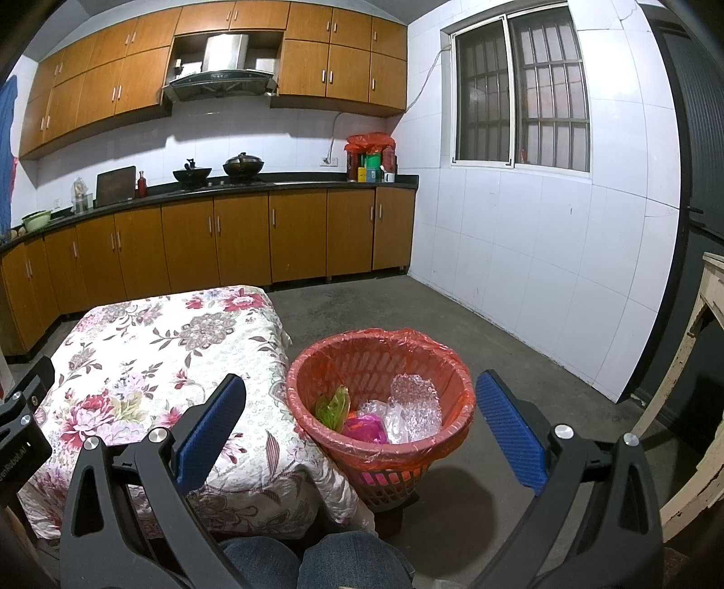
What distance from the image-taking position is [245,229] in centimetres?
171.6

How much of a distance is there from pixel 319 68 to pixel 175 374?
7.395 feet

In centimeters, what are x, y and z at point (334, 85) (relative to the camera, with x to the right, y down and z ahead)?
(-20.7, -162.7, 172.5)

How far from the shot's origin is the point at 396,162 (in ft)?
7.630

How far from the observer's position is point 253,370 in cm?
39.7

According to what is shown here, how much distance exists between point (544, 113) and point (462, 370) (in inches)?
67.49

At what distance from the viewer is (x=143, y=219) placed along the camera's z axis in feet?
4.470

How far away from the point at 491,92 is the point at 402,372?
6.682ft

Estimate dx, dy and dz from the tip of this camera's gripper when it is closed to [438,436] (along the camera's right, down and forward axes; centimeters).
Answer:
(9.1, 13.2, 16.2)

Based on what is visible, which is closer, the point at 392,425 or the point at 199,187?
the point at 392,425

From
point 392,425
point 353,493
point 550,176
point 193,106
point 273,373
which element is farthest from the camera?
point 193,106

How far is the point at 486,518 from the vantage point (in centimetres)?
52.3

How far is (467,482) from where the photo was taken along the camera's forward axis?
0.650 m

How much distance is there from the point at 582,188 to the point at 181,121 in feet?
9.121

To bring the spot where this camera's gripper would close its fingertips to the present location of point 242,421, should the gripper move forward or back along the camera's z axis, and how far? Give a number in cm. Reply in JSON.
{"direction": "forward", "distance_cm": 17.0}

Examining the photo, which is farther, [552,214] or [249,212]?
[249,212]

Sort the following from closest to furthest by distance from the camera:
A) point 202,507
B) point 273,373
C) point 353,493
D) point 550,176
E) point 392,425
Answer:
point 202,507 < point 353,493 < point 273,373 < point 392,425 < point 550,176

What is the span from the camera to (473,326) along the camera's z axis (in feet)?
5.202

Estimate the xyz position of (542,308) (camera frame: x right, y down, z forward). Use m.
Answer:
(0.973, 0.075, 1.267)

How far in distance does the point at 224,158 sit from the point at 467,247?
2013 mm

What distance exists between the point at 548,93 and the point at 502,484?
1.981 meters

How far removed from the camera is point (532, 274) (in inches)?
51.48

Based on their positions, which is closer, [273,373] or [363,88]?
[273,373]

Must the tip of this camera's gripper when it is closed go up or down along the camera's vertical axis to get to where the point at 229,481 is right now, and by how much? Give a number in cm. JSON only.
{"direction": "down", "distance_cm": 16.7}

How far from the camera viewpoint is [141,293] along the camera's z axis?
150.5cm

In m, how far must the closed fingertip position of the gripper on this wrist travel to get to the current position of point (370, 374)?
0.425

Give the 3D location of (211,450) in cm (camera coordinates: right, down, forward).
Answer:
(-5.3, 5.6, 7.8)
